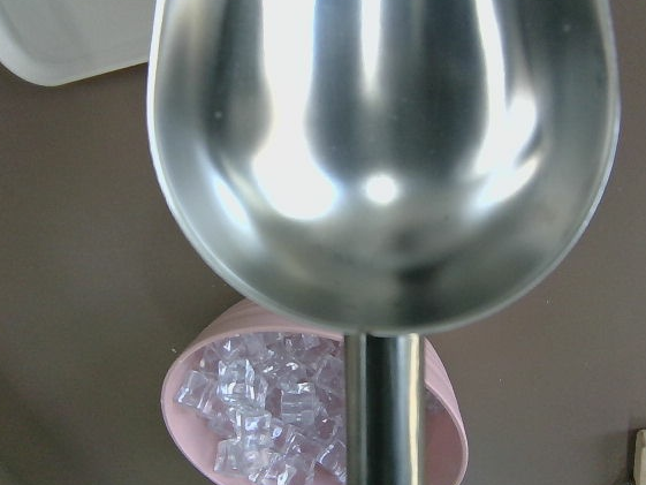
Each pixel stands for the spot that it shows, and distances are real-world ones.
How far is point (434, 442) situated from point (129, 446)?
36.0 cm

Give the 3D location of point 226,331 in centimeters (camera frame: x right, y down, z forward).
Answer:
(-5.5, 5.0, 30.3)

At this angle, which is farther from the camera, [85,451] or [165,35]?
[85,451]

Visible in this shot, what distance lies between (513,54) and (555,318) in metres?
0.28

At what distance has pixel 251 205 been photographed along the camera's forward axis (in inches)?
5.06

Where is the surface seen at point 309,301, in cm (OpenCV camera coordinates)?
(-0.3, 1.3, 12.0)

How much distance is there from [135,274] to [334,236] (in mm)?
336

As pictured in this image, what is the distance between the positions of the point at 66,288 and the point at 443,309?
41.2 cm

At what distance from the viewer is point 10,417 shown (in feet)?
1.89

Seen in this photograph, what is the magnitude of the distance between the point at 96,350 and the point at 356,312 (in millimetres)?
439

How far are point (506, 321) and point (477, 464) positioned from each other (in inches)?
6.79

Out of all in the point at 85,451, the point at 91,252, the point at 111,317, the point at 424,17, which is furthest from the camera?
the point at 85,451

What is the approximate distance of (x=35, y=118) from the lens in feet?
1.19

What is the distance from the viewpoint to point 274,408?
1.226 ft

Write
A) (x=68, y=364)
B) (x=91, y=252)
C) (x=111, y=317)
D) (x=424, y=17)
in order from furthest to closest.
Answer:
(x=68, y=364)
(x=111, y=317)
(x=91, y=252)
(x=424, y=17)

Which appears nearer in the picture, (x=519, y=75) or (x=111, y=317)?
(x=519, y=75)

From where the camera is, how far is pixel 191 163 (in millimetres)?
127

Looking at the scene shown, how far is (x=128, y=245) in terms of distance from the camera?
410mm

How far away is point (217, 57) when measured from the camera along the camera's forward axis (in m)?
0.13

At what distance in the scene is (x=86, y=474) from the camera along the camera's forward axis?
60.8 cm

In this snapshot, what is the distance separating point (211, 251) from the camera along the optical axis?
0.406 ft

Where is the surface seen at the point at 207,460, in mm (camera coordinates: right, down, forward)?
(-82, 156, 383)

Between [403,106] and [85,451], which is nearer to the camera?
[403,106]
